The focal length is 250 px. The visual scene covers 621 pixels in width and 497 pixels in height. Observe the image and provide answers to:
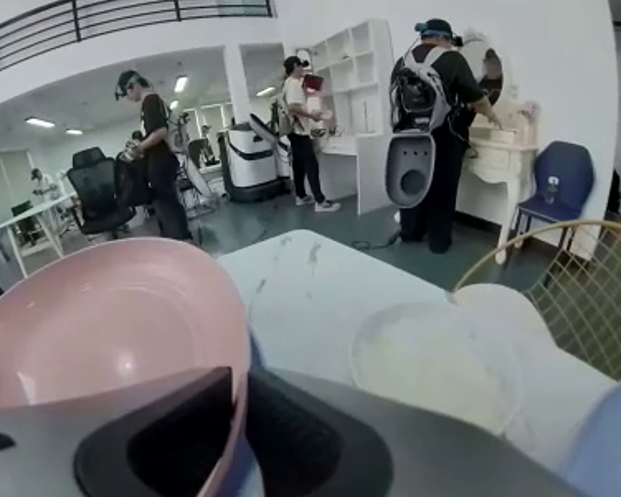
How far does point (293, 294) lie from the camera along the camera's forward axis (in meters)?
0.25

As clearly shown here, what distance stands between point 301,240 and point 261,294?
13.4 centimetres

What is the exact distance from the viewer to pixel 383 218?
234.3 centimetres

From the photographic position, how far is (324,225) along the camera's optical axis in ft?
7.53

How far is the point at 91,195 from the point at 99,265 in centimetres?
250.6

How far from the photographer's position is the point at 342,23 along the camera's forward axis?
2.27 m

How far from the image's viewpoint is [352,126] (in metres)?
2.80

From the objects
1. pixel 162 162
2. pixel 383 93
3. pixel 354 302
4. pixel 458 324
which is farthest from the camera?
pixel 383 93

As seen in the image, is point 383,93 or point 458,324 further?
point 383,93

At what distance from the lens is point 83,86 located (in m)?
2.35

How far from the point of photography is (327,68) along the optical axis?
100.18 inches

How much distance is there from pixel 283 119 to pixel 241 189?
43.33 inches

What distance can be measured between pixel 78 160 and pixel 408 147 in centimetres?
278.9

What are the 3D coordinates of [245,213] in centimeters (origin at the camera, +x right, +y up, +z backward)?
(-74.0, 40.6, -278.2)

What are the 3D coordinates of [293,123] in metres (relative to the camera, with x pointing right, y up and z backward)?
(-0.132, 1.271, -2.386)

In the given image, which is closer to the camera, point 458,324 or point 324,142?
point 458,324

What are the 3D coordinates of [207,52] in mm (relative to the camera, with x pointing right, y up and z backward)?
(-1358, 2968, -2899)

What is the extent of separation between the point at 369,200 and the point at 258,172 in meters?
1.47

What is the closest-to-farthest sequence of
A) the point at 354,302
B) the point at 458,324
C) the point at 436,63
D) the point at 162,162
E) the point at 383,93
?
the point at 458,324
the point at 354,302
the point at 436,63
the point at 162,162
the point at 383,93

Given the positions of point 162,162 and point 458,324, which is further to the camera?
point 162,162

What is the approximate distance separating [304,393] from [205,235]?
245.6 cm

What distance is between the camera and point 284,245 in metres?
0.36

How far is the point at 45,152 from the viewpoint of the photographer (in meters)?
3.27
